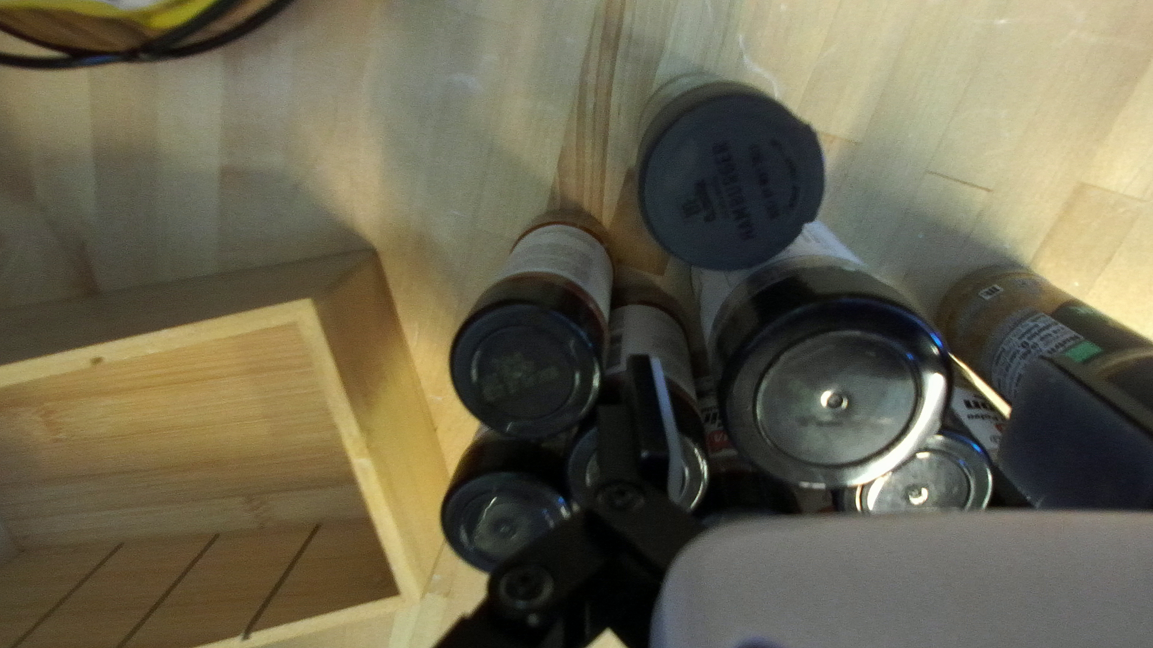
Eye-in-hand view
1. what is distance between the grey-capped jar seen at [733, 180] and the large black-capped jar seen at [835, 390]
(Unit: cm) Round it.
Measured point to point, the grey-capped jar seen at [733, 180] and the large black-capped jar seen at [835, 390] are 5 centimetres apart.
2. To pick up the grey-capped jar seen at [733, 180], how wide is it across? (Unit: cm) Round it.
From the image, the width of the grey-capped jar seen at [733, 180] is estimated at 4 centimetres.
